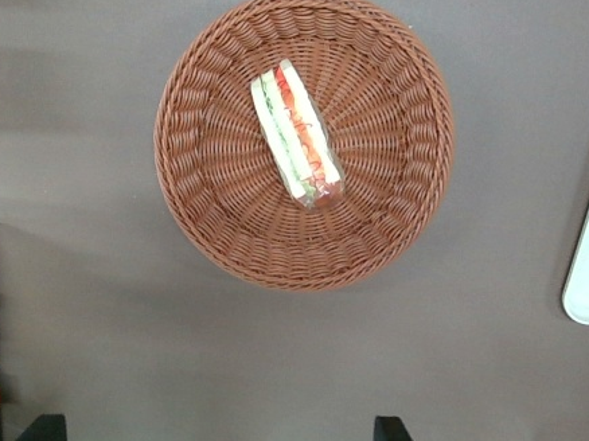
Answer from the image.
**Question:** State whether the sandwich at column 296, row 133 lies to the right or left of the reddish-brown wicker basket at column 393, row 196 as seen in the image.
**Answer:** left

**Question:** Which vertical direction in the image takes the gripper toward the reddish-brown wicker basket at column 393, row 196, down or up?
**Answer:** up

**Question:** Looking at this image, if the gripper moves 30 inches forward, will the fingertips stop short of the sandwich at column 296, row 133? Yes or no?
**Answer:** no

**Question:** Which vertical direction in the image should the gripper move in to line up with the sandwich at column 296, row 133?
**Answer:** up

